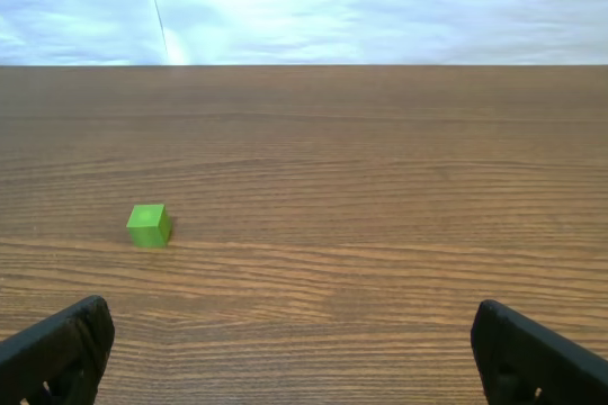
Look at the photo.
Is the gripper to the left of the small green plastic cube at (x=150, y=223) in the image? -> No.
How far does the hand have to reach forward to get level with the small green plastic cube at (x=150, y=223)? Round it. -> 0.19 m more.
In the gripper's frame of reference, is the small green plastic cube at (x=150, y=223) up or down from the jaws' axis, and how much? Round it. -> The gripper should go 0.09 m down.
